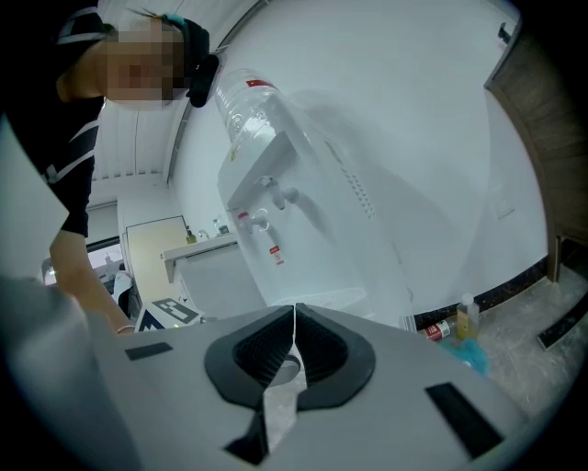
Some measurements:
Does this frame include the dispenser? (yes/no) Yes
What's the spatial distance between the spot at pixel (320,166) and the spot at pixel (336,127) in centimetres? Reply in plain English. In the real scene, the spot at pixel (320,166) and the spot at pixel (336,127) are separated by 42.8 centimetres, point to point.
